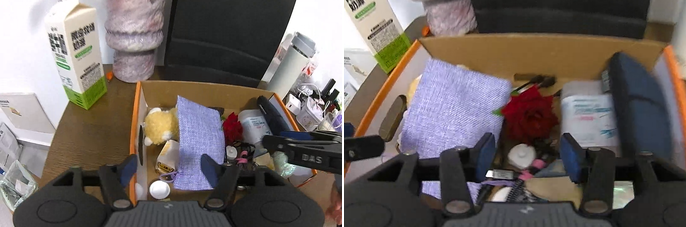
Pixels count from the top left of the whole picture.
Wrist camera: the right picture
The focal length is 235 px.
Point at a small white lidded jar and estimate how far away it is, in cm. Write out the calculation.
Pixel: (522, 155)
Opposite edges: (514, 167), (528, 145)
Size in the image = sqrt((528 - 514)^2 + (167 - 145)^2) = 26 px
Actual size ≈ 2.7 cm
Depth = focal length * actual size / size in the image = 235 * 2.7 / 26 = 24.4 cm
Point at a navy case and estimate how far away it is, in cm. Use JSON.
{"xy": [638, 104], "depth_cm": 17.8}
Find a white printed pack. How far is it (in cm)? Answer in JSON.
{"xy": [590, 119], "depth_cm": 21.3}
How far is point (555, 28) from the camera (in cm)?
32.5
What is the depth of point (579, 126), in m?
0.210
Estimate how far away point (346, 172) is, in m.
0.177
